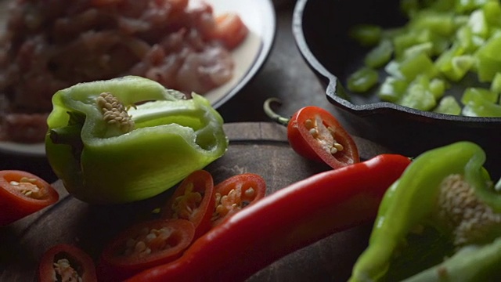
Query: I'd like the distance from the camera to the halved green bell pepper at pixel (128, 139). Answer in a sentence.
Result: The depth is 46.7 cm.
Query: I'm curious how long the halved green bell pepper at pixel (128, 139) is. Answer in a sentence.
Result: I make the halved green bell pepper at pixel (128, 139) about 8.8 cm.
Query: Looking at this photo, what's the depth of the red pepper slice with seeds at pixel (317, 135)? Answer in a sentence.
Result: That's 50.0 cm.
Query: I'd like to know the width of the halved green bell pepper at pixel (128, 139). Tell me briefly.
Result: Best guess: 6.0 cm.
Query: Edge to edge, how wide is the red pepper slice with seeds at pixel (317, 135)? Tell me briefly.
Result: Probably around 2.5 cm.
